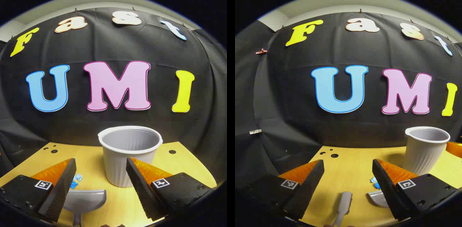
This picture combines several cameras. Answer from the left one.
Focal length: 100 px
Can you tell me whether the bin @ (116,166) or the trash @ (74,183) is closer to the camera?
the bin
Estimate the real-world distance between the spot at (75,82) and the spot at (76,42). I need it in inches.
around 12.8 inches
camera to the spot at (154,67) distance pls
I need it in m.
around 0.523 meters
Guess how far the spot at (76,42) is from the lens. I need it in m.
around 0.460 meters
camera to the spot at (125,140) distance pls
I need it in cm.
around 46.0 centimeters
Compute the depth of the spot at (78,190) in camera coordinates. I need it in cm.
around 29.7 centimeters
